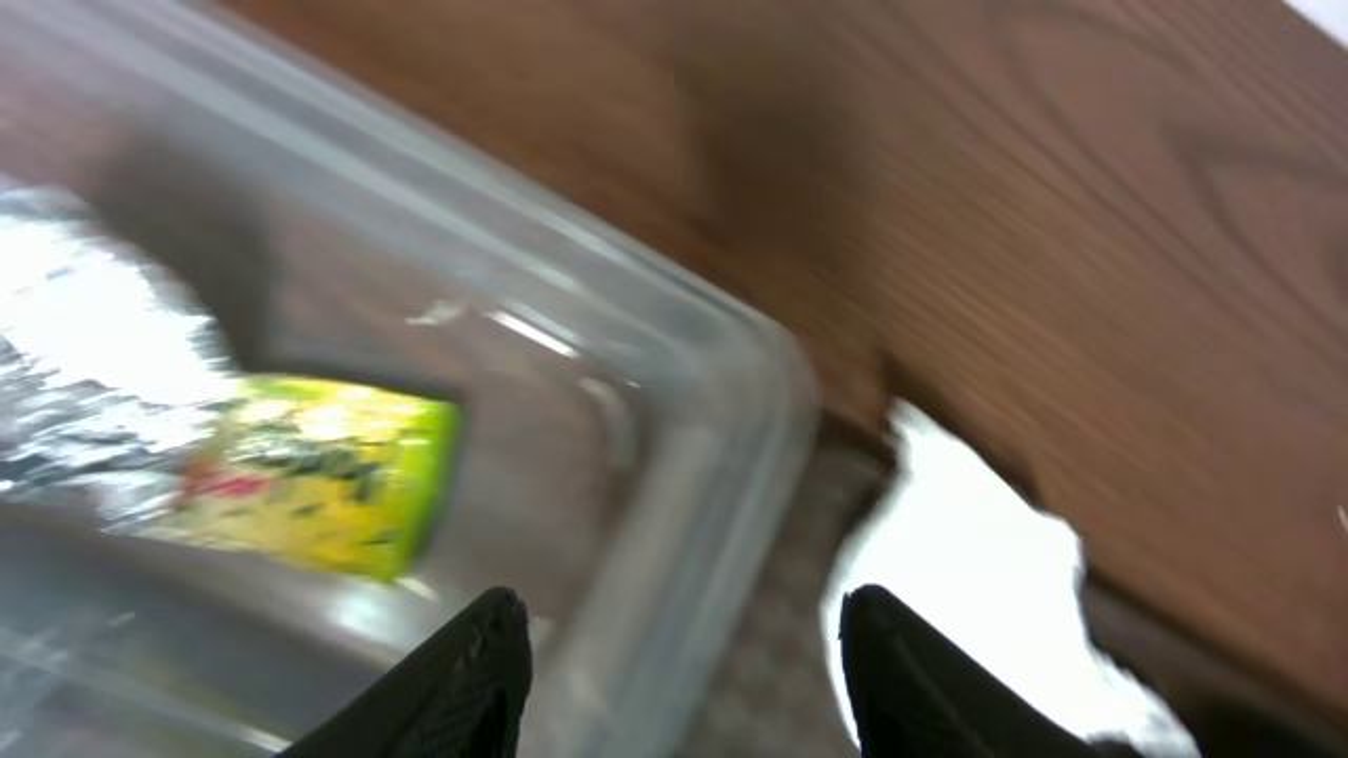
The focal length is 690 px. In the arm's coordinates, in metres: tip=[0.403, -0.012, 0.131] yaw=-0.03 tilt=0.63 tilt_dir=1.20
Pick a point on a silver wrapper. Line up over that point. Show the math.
Silver wrapper: pixel (114, 356)
Where the gripper would land: (578, 533)
Gap right in the picture ~ -0.132 m
Gap up in the picture ~ 0.050 m
Picture right, in the arm's axes = (cos(yaw), sin(yaw)) = (cos(-0.03), sin(-0.03)) = (1.000, -0.030)
Picture up, in the arm's axes = (-sin(yaw), cos(yaw)) = (0.030, 1.000)
Move = gap right * picture right + gap up * picture up = -0.132 * (1.000, -0.030) + 0.050 * (0.030, 1.000) = (-0.131, 0.054) m
New position = tip + move = (0.403, -0.012) + (-0.131, 0.054) = (0.272, 0.042) m
Distance to move = sqrt((-0.131)**2 + 0.054**2) = 0.142 m
Already lined up (within 0.02 m)? 0.142 >= 0.02, so no
